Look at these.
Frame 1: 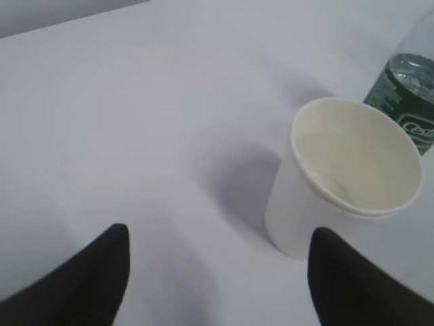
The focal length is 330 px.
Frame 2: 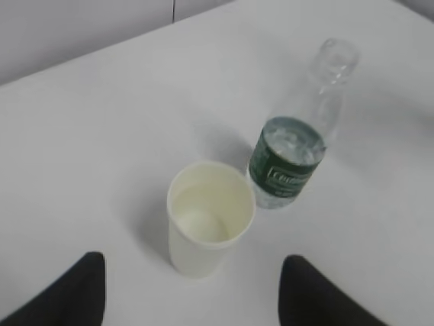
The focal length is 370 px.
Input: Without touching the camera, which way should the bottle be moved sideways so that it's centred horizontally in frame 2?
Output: Left
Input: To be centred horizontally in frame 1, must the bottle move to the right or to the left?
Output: Left
